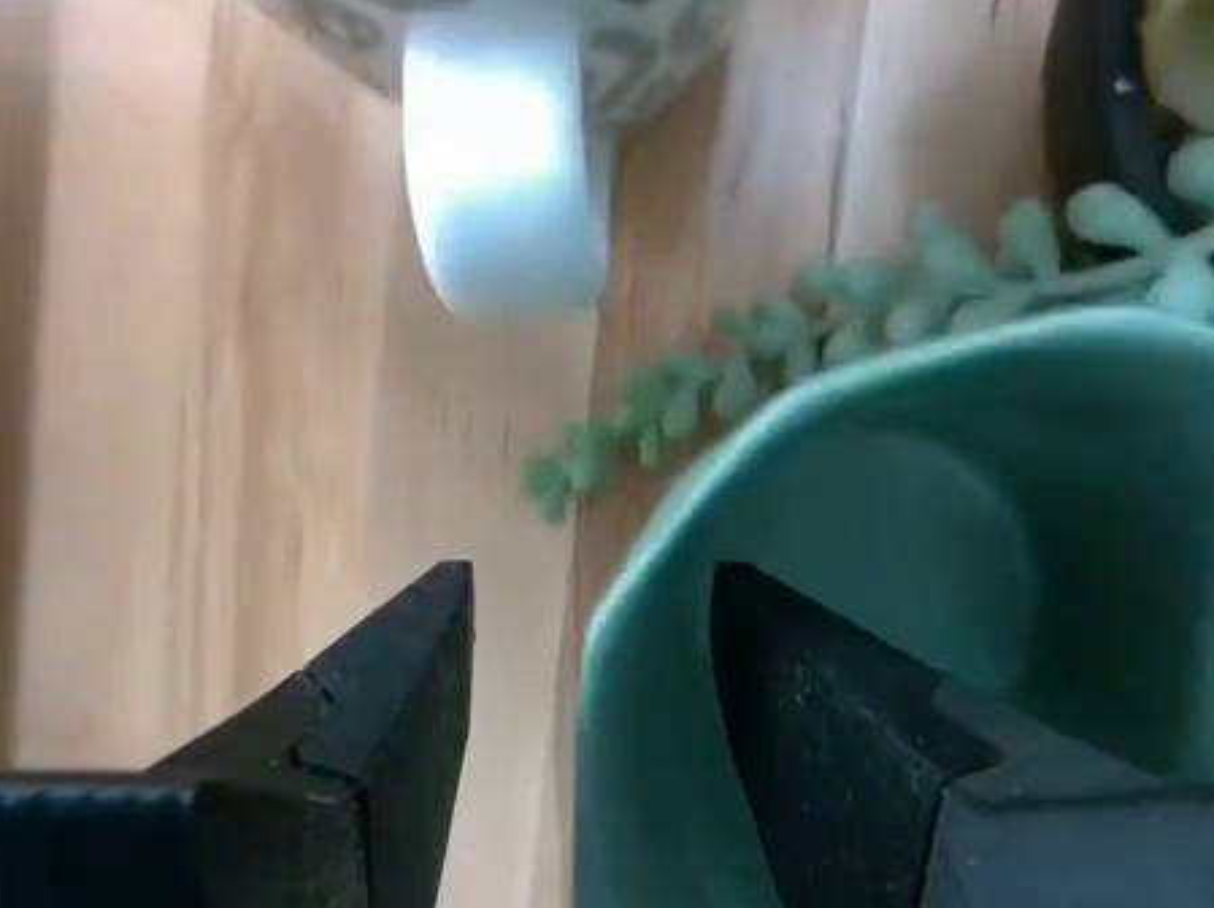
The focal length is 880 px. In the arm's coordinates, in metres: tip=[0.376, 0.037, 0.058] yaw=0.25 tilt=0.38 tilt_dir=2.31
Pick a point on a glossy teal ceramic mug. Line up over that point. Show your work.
Glossy teal ceramic mug: at (1007, 606)
Where the gripper would land: (638, 541)
Offset right in the image ~ 0.066 m
Offset up in the image ~ -0.011 m
Image right, in the arm's axes = (cos(yaw), sin(yaw)) = (cos(0.25), sin(0.25)) = (0.969, 0.247)
Image up, in the arm's axes = (-sin(yaw), cos(yaw)) = (-0.247, 0.969)
Move = offset right * image right + offset up * image up = 0.066 * (0.969, 0.247) + (-0.011) * (-0.247, 0.969) = (0.067, 0.006) m
Goal = tip + move = (0.376, 0.037) + (0.067, 0.006) = (0.443, 0.043) m
Distance to move = sqrt(0.067**2 + 0.006**2) = 0.067 m
Already lined up (within 0.02 m)? 0.067 >= 0.02, so no
